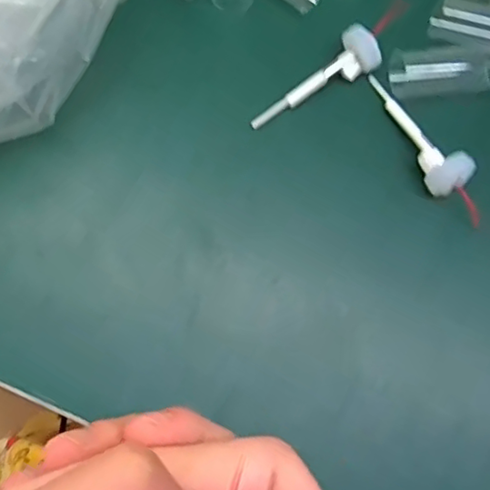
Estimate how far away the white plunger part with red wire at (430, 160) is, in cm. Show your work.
Endpoints: (370, 74), (477, 226)
True span: about 8.2 cm
Span in pixels = sqrt((477 - 370)^2 + (226 - 74)^2) = 186 px
Focal length: about 580 px
Distance from the camera = focal length * true span / span in pixels = 580 * 8.2 / 186 = 25.6 cm
